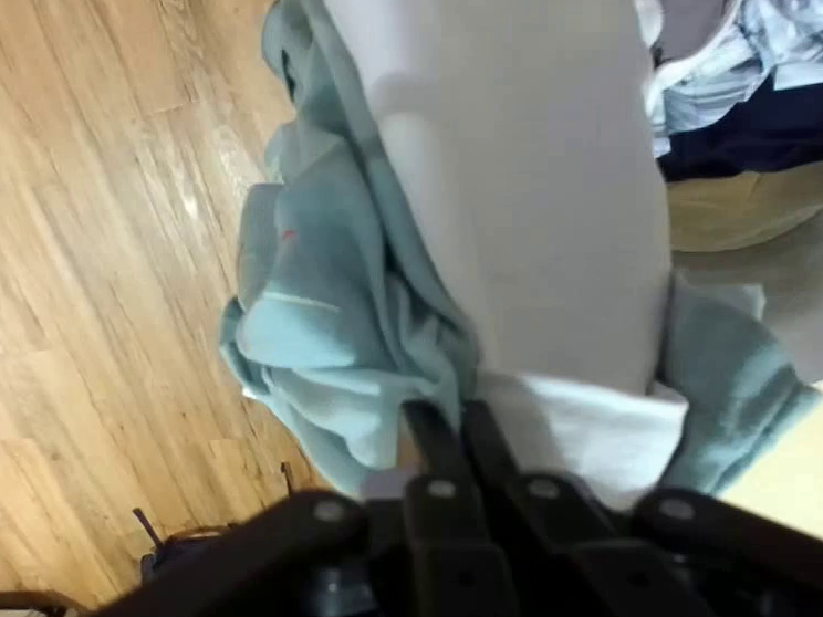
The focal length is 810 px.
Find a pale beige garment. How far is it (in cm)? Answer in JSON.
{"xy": [729, 212], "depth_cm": 75.4}
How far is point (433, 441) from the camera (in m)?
0.148
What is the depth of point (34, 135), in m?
1.559
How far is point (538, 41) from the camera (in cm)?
17.7
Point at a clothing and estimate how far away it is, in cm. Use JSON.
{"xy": [799, 126], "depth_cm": 65.7}
